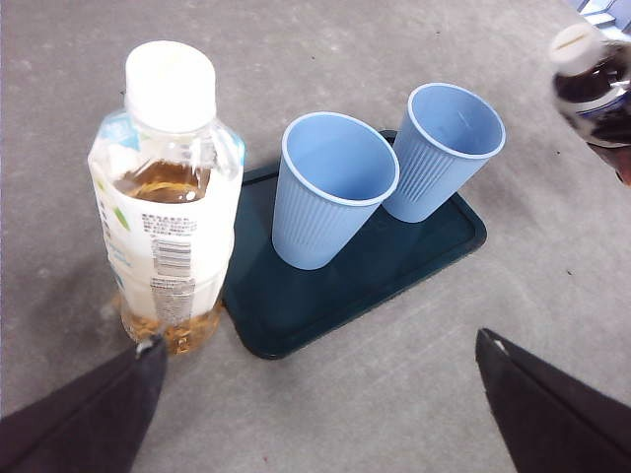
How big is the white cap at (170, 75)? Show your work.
True span ≈ 3.3 cm
Opposite edges: (170, 41), (170, 131)
Apparent span = 131 - 41 = 90 px
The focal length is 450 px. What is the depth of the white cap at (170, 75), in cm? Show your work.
Distance from the camera = focal length * true span / apparent span = 450 * 3.3 / 90 = 16.5 cm
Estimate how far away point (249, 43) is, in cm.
51.9
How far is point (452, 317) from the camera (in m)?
0.39
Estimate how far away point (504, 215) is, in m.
0.48
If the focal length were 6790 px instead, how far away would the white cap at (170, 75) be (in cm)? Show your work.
Distance from the camera = focal length * true span / apparent span = 6790 * 3.3 / 90 = 249.0 cm
